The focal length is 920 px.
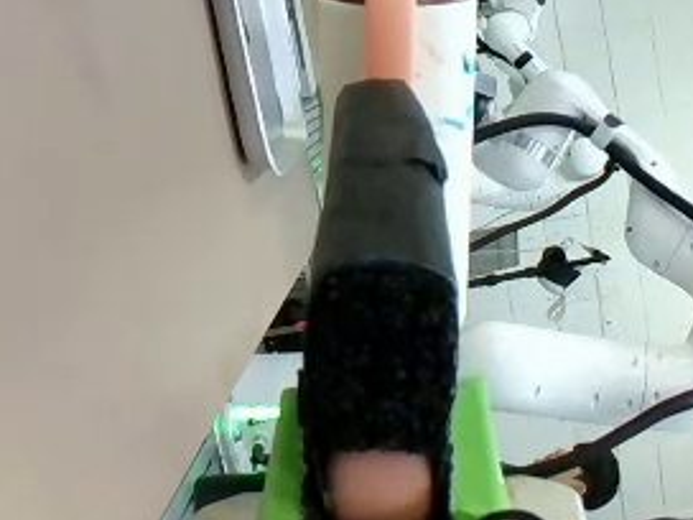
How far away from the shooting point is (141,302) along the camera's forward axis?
0.572 m

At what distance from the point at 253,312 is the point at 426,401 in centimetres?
75.7

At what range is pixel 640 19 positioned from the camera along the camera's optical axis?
4152 mm

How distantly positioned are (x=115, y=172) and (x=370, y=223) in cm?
47.3

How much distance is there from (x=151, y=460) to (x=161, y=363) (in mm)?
69

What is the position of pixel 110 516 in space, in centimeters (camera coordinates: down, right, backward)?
(13.8, -12.7, -47.1)

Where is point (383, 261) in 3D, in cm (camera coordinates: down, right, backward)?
(0.0, 0.4, -10.5)

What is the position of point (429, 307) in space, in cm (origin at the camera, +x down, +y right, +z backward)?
(0.5, 0.9, -10.5)

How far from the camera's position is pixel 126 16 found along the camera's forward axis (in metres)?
0.611

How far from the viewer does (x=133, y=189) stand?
58.6 cm

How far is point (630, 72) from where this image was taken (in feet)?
13.824

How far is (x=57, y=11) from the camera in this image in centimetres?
49.3

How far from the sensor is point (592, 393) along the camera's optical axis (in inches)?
42.43

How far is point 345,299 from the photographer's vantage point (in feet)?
0.343

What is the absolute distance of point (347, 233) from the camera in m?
0.111
